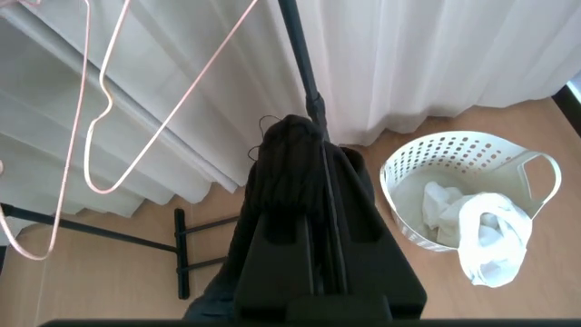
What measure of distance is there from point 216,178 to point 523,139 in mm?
1280

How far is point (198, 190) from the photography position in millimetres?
1331

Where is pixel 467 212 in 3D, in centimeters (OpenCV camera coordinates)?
(51.8, 14.2, 85.2)

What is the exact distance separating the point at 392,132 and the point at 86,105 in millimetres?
1150

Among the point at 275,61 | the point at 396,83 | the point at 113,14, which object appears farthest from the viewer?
the point at 396,83

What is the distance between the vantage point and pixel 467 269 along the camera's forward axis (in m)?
0.825

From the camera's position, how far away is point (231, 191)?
135.6cm

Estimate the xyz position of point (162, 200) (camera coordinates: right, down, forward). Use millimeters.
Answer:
(-592, 175, 1391)

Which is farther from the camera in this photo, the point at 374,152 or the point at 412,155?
the point at 374,152

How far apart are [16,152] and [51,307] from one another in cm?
94.2

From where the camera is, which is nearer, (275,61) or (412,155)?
(275,61)

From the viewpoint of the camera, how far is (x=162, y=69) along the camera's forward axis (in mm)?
724

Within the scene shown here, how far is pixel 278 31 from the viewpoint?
0.640 m

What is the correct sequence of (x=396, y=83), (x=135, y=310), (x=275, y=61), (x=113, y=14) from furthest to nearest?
(x=135, y=310)
(x=396, y=83)
(x=275, y=61)
(x=113, y=14)

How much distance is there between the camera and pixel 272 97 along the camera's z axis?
933 mm

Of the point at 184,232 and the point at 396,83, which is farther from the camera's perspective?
the point at 184,232

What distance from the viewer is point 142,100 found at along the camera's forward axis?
0.740m

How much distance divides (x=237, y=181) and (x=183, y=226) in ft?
1.172

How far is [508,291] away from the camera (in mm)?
1034

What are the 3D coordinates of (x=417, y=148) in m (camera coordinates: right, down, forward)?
(0.445, -0.050, 1.027)

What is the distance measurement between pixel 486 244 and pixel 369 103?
21.31 inches

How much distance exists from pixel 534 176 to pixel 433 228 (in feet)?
1.383

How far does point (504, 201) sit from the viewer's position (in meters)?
0.825
